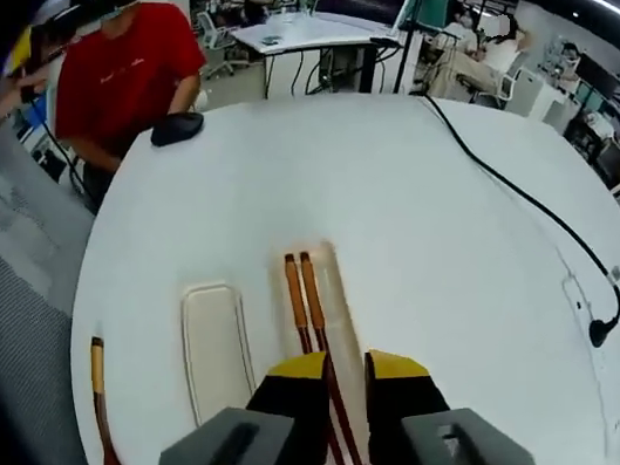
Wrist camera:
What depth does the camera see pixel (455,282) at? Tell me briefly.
19.1 centimetres, roughly.
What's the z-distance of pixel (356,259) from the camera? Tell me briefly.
20.9 centimetres or so.
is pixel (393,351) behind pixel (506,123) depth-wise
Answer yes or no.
no
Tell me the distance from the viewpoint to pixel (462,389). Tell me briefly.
I'd say 13.5 centimetres.
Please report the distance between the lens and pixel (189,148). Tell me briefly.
Approximately 32.4 centimetres.
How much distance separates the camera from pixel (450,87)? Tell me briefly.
I'd say 161.3 centimetres.
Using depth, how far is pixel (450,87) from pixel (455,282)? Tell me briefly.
Just about 219.8 centimetres.
